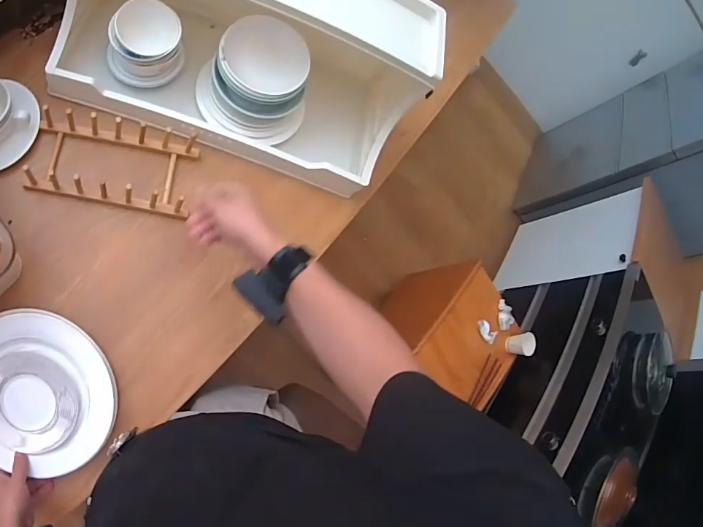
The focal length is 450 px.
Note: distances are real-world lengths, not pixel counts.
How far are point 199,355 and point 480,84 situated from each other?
2.103 metres

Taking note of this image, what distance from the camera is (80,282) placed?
0.573 metres

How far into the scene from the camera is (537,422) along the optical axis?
116.7 centimetres

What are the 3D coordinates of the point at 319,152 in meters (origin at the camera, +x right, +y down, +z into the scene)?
(-0.052, -0.192, 0.770)

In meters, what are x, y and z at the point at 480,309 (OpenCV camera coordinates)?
(0.416, 0.139, 1.380)

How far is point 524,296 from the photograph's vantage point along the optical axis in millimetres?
1671

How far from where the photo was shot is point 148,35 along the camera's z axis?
0.560 metres

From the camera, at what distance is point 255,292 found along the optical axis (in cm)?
50.9

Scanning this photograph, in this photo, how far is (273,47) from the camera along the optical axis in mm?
655

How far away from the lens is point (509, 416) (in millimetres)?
1378

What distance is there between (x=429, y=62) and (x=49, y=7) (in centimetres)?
66.8

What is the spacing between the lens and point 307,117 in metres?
0.782

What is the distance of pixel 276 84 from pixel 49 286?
0.474 m

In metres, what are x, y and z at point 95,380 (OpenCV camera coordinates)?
(-0.350, 0.170, 0.542)

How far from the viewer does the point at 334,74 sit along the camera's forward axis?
799mm

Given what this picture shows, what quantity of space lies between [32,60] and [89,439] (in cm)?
64.2

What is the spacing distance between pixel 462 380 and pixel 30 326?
1.172 metres
